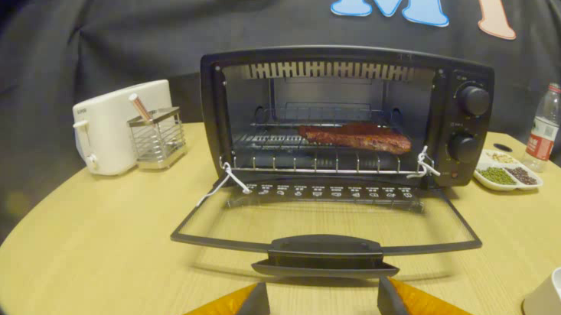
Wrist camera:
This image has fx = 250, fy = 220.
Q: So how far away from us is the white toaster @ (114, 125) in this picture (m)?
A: Approximately 0.373 m.
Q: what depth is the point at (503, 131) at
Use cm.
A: Approximately 56.6 cm.
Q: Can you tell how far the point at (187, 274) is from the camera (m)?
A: Approximately 0.193 m.
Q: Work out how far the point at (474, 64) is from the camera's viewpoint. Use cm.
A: Approximately 19.1 cm.
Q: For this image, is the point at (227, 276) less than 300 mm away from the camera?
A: Yes.
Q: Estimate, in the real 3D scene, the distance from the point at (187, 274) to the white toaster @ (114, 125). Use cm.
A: Approximately 34.5 cm.
